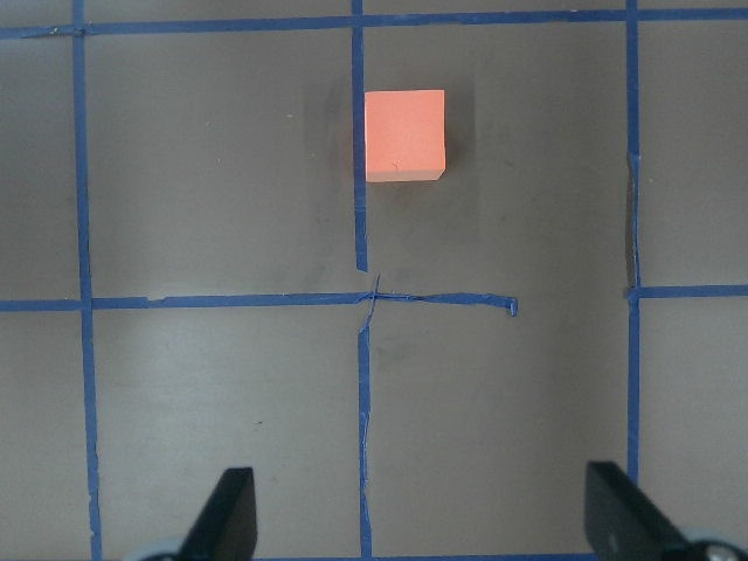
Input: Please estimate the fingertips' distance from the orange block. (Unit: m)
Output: About 0.306 m.
